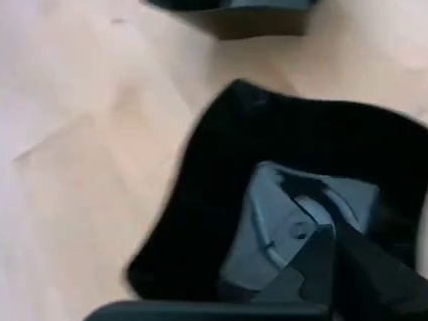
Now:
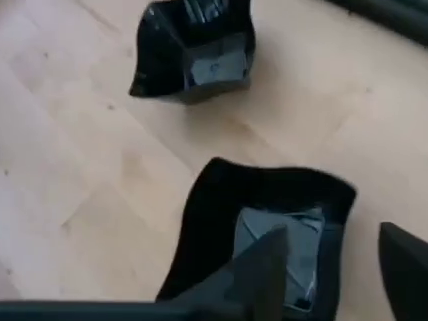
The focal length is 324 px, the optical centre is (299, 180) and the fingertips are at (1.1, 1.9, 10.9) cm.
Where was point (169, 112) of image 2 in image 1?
[192, 43]
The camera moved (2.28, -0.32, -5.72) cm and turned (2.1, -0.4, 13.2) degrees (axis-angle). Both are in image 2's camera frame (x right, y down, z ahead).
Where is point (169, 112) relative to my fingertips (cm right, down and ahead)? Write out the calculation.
Match in image 1: (192, 43)
Lens distortion: small
Corrected for the turn = (192, 43) rotated by (-2.1, 0.4, -13.2) degrees = (169, 84)
Shift in y = 84 − 112 = -28 px
Pixels from centre = 84 − 180 = -96 px
Depth = (focal length × move down − pixels from centre × move ahead) / shift = (324 × (-0.32) − (-96) × (-5.72)) / (-28) = (-103.68 − 549.12) / (-28) = -652.8 / (-28) = 23.3 cm
Right of the camera = (x − centre x) × depth / focal length = (169 − 299) × 23.3 / 324 = -9.3 cm
Down from the camera = (y − centre y) × depth / focal length = (112 − 180) × 23.3 / 324 = -4.9 cm
Offset = (right, down, depth) − fingertips = (-9.3, -4.9, 23.3) − (1.1, 1.9, 10.9) = (-10.4, -6.8, 12.4) cm
Between the fingers? no
